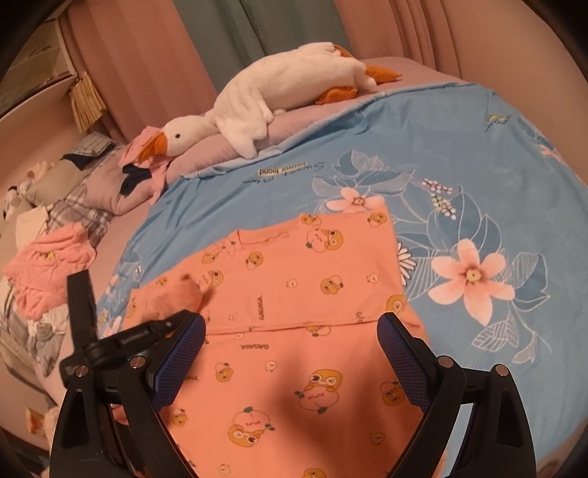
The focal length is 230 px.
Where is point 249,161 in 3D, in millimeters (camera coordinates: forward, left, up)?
(550, 114, 237)

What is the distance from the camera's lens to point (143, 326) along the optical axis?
0.165 metres

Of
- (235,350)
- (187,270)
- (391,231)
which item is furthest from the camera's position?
(187,270)

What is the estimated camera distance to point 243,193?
1.489 ft

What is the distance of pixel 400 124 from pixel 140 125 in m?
1.588

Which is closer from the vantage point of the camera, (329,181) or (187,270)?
(187,270)

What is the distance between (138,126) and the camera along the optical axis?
112.4 cm

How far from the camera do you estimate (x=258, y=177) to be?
1.528 feet

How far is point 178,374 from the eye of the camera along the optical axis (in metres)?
0.076

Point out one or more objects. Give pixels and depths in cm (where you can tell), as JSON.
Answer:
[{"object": "white plush goose", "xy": [258, 95], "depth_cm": 50.8}, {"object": "pink crumpled cloth", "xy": [48, 264]}, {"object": "garment", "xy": [294, 294], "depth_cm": 26.1}, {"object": "pink blanket", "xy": [294, 121], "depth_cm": 50.7}]

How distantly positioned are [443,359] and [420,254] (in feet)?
0.656

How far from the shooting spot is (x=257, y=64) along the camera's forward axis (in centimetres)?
48.8

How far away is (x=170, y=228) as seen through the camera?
0.476m

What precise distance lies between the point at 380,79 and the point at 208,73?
1018 millimetres

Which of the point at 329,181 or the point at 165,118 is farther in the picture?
the point at 165,118

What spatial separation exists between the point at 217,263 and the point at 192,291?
0.073 meters

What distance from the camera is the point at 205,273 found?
0.339 meters

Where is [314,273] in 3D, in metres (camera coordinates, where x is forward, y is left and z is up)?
(0.271, -0.025, -0.024)
